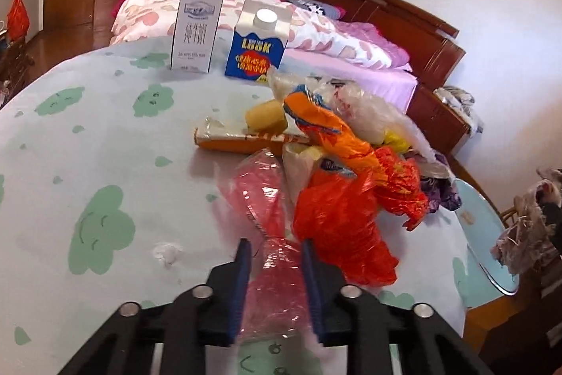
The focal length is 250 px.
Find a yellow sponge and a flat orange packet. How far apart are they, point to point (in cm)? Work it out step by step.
Yellow sponge: pixel (265, 116), depth ≈ 17.5 cm
Flat orange packet: pixel (235, 136), depth ≈ 17.7 cm
Offset across the image ≈ 2.6 cm
Depth offset = 17.7 - 17.5 = 0.2 cm
Distance = sqrt(offset across the image^2 + depth offset^2) = sqrt(2.6^2 + 0.2^2) = 2.6 cm
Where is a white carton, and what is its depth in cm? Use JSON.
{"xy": [197, 30], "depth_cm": 25.4}
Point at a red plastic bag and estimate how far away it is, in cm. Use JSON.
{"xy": [338, 222], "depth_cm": 12.0}
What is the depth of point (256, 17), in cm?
25.8
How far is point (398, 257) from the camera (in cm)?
17.3
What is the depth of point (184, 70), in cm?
28.9
